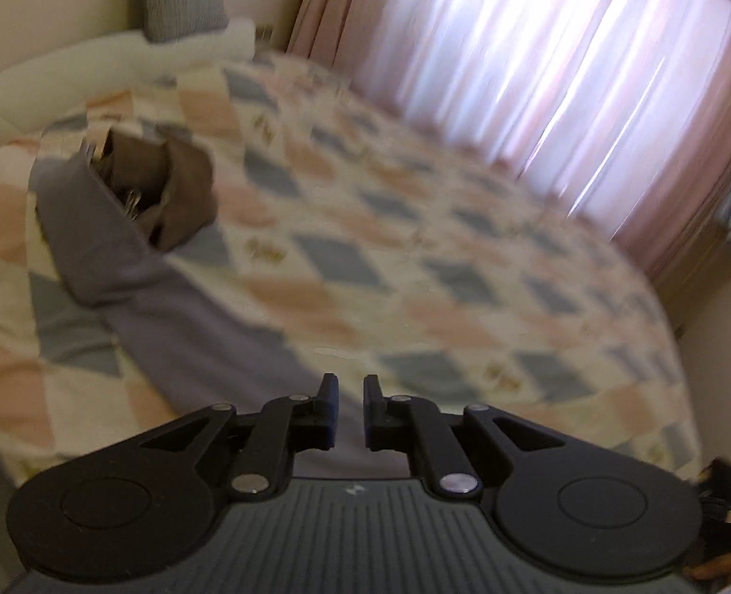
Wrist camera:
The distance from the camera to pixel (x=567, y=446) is 7 cm.
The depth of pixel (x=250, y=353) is 46 cm.
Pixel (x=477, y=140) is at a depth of 172 cm.
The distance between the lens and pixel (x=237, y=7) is 111 cm.
